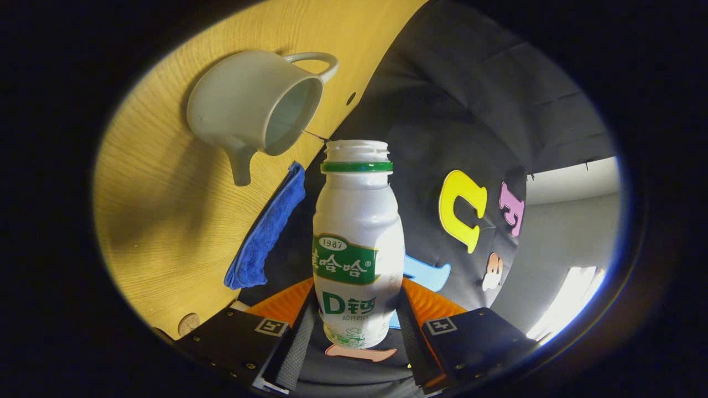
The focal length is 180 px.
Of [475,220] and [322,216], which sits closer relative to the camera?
[322,216]

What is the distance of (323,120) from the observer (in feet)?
1.33

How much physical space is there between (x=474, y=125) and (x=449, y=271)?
742 millimetres

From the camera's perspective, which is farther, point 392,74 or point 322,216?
point 392,74

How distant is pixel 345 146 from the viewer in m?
0.09

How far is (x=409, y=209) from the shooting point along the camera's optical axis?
0.55 meters

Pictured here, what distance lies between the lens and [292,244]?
1.513 feet

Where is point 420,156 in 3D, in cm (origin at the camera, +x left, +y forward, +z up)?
(-23.8, 60.0, 19.7)

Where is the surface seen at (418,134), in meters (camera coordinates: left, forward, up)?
(-0.242, 0.603, 0.303)

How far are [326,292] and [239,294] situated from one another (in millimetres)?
516

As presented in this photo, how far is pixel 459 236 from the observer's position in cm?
59.8

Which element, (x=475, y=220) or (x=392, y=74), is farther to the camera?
(x=475, y=220)

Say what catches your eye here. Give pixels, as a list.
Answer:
- small round disc (188, 324)
- water bottle (358, 243)
- folded blue cloth (265, 232)
- wooden tabletop (166, 221)
- teapot (251, 108)

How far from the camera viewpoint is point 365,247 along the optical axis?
3.32 inches

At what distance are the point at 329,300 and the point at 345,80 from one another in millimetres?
474

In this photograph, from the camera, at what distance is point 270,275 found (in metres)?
0.43

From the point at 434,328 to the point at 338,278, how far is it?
6.1cm

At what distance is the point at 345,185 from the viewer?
0.09 meters
